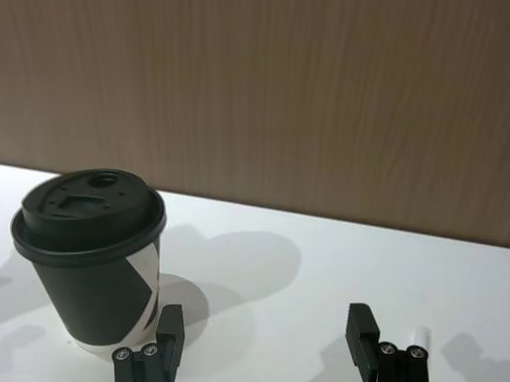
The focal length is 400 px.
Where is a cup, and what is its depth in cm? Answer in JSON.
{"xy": [88, 228], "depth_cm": 21.8}
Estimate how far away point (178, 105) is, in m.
0.409
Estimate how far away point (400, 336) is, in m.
0.293
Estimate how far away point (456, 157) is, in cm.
35.8
